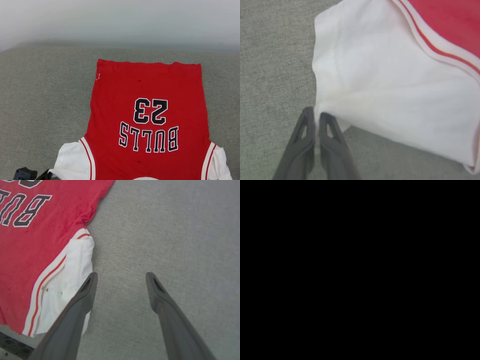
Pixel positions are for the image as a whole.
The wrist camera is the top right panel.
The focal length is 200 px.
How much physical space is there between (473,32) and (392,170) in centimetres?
11.8

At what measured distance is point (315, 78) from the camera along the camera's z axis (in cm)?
13.9

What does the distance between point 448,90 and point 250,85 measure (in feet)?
0.438

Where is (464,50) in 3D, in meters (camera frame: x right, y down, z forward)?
(0.072, -0.028, 0.152)

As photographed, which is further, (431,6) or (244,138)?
(431,6)

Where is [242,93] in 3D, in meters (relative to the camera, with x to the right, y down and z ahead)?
(-0.083, 0.003, 0.129)

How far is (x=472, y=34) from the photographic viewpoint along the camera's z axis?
0.160 metres

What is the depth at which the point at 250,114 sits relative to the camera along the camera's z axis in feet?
0.411

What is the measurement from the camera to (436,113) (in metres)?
0.133

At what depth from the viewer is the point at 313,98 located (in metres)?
0.134

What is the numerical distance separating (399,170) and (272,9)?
155mm

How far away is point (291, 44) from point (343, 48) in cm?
4.1

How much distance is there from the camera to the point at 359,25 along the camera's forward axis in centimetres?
14.4

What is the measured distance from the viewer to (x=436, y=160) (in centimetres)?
13.7

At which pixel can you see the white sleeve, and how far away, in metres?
(392,88), 0.134 metres

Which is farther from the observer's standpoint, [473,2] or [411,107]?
[473,2]

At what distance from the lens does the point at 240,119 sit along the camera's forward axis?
0.123 metres
